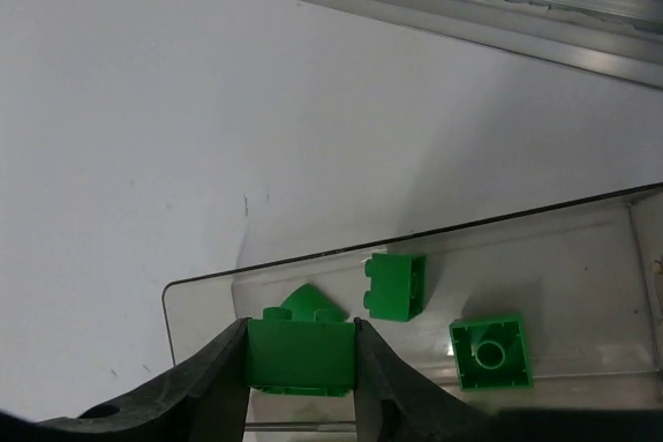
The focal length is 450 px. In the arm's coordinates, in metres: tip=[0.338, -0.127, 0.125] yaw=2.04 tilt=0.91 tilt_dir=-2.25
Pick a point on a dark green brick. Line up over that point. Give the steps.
Dark green brick: at (300, 352)
Where the gripper would land: (301, 331)
Offset right in the image ≈ 0.007 m
Offset up in the image ≈ -0.004 m
Image right, in the arm's axes = (cos(yaw), sin(yaw)) = (cos(2.04), sin(2.04)) = (-0.452, 0.892)
Image up, in the arm's axes = (-sin(yaw), cos(yaw)) = (-0.892, -0.452)
Move = offset right × image right + offset up × image up = 0.007 × (-0.452, 0.892) + (-0.004) × (-0.892, -0.452) = (0.000, 0.008) m
New position = tip + move = (0.338, -0.127) + (0.000, 0.008) = (0.338, -0.119) m
Distance to move = √(0.000² + 0.008²) = 0.008 m
Lined up before moving (within 0.02 m)? 0.008 < 0.02, so yes
